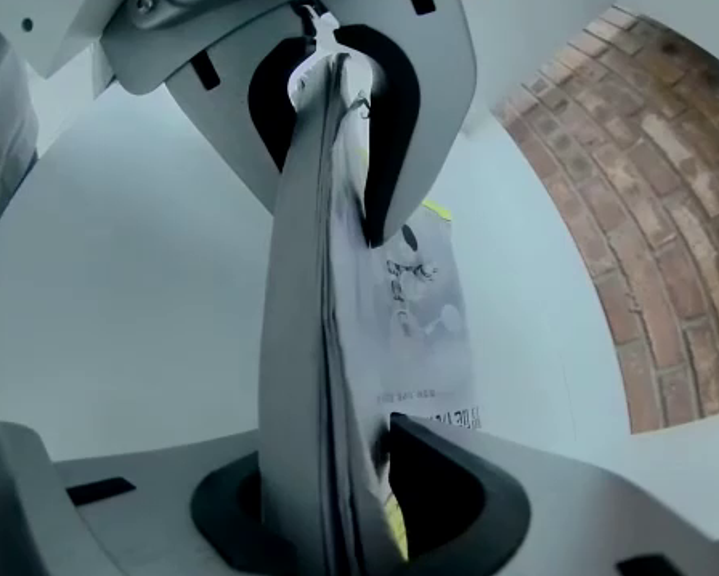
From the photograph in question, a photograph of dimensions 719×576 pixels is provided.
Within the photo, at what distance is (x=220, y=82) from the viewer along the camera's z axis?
5.0cm

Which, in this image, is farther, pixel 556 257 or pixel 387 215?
pixel 556 257

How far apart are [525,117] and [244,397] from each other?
2.561 feet

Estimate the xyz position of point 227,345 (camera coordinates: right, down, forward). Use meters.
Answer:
(-0.069, 0.030, 0.116)

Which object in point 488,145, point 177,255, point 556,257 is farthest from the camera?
point 488,145

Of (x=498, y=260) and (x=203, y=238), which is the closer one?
(x=203, y=238)

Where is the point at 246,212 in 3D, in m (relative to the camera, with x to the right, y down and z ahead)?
(-0.075, -0.050, 0.151)

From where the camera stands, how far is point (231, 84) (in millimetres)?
51

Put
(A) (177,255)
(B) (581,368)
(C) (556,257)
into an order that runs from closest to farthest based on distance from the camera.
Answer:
(A) (177,255) < (B) (581,368) < (C) (556,257)

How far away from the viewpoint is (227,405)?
4.10 inches

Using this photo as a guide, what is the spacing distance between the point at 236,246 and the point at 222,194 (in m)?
0.044

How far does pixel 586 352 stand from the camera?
0.841 ft

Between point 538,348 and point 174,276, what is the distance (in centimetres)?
35.2

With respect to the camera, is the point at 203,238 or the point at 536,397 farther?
the point at 536,397

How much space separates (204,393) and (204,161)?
0.160 metres

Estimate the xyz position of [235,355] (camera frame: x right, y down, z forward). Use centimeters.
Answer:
(-6.4, 3.5, 11.6)

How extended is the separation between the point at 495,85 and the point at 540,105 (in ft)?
0.452

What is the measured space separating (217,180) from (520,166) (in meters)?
0.535

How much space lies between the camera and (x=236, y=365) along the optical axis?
11.4 cm

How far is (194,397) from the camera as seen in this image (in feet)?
0.327

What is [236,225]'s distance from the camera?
0.475 ft

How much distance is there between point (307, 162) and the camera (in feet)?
0.237

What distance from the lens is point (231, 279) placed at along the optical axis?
131 millimetres
